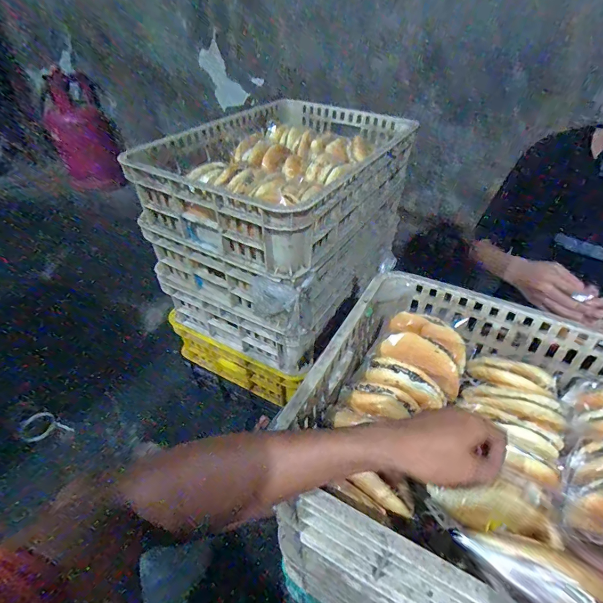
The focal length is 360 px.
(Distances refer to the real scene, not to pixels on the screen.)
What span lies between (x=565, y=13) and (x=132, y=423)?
66.49 inches

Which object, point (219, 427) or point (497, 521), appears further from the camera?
point (219, 427)

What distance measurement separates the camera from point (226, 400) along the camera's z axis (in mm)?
1013

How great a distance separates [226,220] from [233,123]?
413 mm

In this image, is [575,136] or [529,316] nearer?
[529,316]

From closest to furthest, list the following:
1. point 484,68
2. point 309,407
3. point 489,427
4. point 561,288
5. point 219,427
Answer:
point 489,427
point 309,407
point 561,288
point 219,427
point 484,68

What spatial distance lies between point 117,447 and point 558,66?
5.625 feet

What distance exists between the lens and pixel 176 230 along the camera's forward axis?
2.386 feet

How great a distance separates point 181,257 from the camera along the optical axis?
0.75 m

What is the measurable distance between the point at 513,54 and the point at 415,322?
1.14 meters

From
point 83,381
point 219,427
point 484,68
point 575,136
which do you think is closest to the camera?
point 575,136

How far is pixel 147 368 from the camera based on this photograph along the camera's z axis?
937mm

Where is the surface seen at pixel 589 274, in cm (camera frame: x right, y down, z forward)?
(60.3, -5.6, 75.9)

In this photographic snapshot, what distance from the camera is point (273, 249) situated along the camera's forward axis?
0.60 metres

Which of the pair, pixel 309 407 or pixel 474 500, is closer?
pixel 474 500

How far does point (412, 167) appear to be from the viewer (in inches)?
58.84

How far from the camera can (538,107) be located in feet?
4.01

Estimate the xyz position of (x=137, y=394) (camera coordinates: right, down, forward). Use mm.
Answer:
(-423, 240, 938)

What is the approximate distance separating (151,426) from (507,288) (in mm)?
920

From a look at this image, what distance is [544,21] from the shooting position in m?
1.10

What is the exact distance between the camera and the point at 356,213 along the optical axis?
77.0 cm

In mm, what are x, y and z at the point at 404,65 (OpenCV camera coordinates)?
(380, -871, 1338)

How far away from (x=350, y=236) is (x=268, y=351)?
308 millimetres
